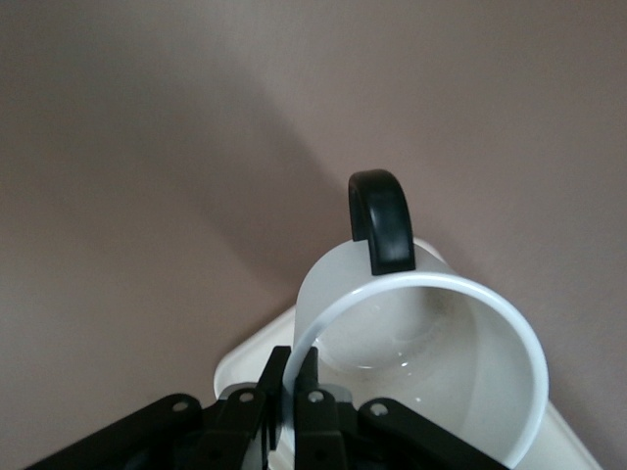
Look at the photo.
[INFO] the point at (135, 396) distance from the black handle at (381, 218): 32.1 centimetres.
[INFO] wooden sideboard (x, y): Wooden sideboard not visible.
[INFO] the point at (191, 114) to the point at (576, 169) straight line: 30.2 centimetres.
